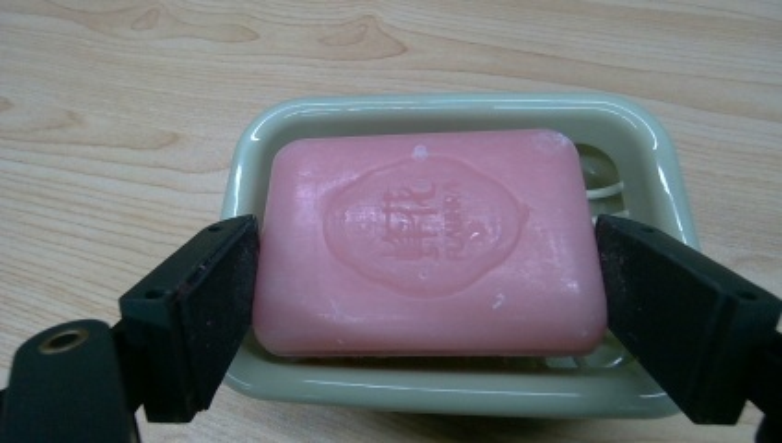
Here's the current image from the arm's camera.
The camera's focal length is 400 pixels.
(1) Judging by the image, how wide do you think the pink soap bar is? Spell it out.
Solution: three inches
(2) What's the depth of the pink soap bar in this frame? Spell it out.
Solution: four inches
